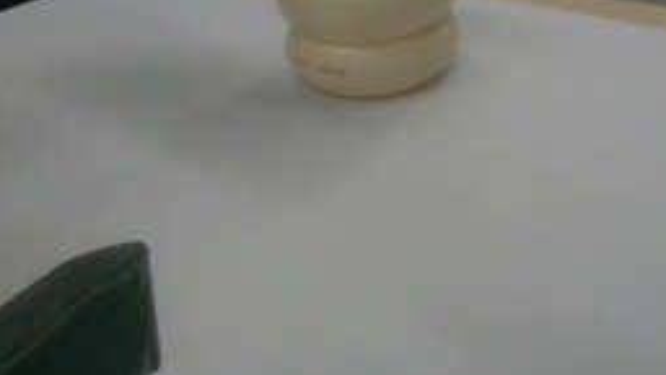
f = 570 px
the holder at (369, 9) range from camera = 11.5 inches.
depth reading for the spot at (312, 275) = 8.7 inches.
the spot at (542, 96) compared to the spot at (97, 102), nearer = The spot at (542, 96).
the spot at (263, 109) range from camera = 13.0 inches.
foreground pick, the spot at (555, 133) vs the spot at (586, 311) = The spot at (586, 311).
viewer distance to the spot at (421, 3) = 11.7 inches.
estimated 3D distance, the holder at (369, 9) to the spot at (312, 275) = 5.8 inches.
